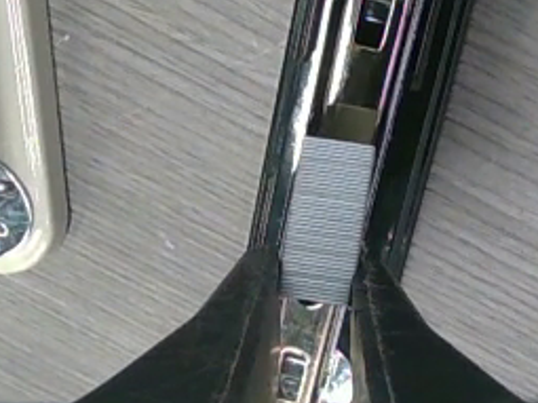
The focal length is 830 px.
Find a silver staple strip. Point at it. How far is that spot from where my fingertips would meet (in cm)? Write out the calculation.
Where the fingertips would meet: at (314, 272), depth ~ 14.9 cm
Silver staple strip: at (330, 199), depth ~ 13.6 cm
Ahead = object depth - fingertip depth = 13.6 - 14.9 = -1.3 cm
Right of the fingertips ~ 0.3 cm
Down from the fingertips ~ -1.3 cm
Total distance = sqrt(ahead**2 + right**2 + down**2) = sqrt((-1.3)**2 + 0.3**2 + (-1.3)**2) = 1.9 cm
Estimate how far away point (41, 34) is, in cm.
17.6
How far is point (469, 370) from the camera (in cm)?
9.1
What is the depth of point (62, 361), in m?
0.223
